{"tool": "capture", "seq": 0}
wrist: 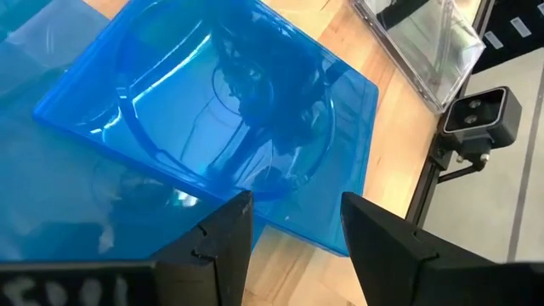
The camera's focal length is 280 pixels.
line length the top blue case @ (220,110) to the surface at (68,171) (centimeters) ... 8.0
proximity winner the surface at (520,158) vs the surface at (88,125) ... surface at (88,125)
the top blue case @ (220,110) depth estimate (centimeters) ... 15.5
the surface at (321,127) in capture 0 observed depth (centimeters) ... 18.3
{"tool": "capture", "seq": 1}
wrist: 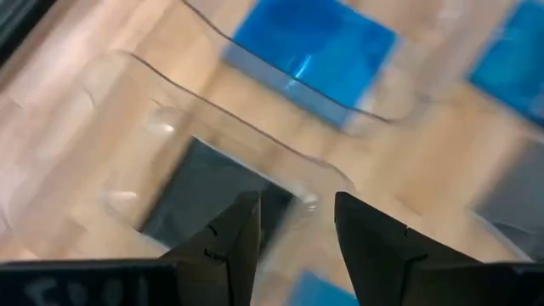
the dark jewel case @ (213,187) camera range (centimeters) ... 31.7
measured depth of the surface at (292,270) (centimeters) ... 30.7
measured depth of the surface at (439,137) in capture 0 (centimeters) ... 25.3
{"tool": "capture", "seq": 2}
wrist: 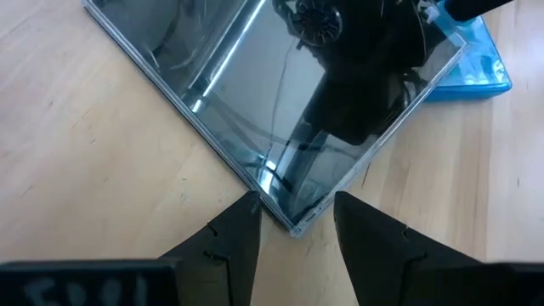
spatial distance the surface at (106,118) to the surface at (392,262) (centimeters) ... 10.2
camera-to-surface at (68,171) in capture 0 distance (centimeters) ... 13.2
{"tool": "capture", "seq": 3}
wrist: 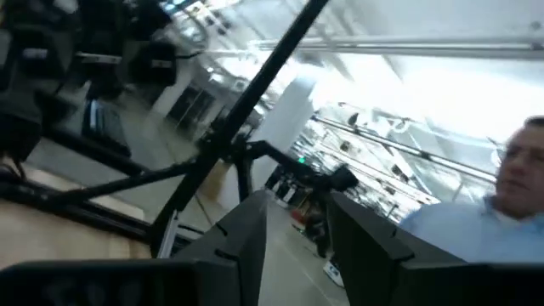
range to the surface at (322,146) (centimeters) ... 540.7
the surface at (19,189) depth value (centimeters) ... 51.8
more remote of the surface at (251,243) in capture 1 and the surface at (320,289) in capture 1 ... surface at (320,289) in capture 1
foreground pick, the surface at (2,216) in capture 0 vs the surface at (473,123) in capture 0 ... surface at (2,216) in capture 0
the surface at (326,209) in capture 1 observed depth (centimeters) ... 31.7
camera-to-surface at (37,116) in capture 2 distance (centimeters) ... 9.1
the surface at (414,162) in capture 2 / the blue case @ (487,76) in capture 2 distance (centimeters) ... 8.6
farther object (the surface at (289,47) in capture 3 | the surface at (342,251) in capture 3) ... surface at (289,47) in capture 3
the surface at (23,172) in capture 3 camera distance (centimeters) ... 57.2
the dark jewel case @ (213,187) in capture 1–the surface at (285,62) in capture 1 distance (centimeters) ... 17.3
